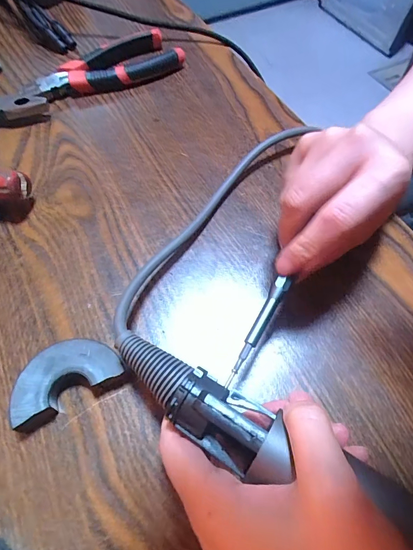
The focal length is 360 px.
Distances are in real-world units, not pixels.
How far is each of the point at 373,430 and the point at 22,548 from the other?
0.185 meters

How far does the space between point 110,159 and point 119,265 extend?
0.105 m

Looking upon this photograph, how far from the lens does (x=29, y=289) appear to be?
0.235 meters

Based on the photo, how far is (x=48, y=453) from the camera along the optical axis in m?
0.189

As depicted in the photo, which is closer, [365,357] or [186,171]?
[365,357]

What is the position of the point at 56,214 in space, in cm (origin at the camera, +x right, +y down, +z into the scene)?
(-11.3, -4.6, 26.6)

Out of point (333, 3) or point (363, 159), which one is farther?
point (333, 3)

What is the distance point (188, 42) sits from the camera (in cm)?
38.7

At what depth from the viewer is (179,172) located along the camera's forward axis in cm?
29.0

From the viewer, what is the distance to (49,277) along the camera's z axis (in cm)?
24.0

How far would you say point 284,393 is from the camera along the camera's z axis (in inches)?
8.08

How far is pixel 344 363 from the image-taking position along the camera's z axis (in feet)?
0.698

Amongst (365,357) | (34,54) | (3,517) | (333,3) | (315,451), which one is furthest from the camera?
(333,3)

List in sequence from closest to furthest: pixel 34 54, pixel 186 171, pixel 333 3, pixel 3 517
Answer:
pixel 3 517 → pixel 186 171 → pixel 34 54 → pixel 333 3

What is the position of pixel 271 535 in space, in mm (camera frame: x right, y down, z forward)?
(22, 90, 125)

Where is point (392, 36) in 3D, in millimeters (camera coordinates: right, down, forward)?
(771, -990, 1468)

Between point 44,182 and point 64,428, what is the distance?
18.8cm

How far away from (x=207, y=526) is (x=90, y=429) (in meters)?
0.089

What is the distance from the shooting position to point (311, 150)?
200 mm

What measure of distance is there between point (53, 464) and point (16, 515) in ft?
0.084

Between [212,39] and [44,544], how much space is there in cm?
44.2

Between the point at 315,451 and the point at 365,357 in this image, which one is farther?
the point at 365,357

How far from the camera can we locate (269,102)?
33.6 centimetres
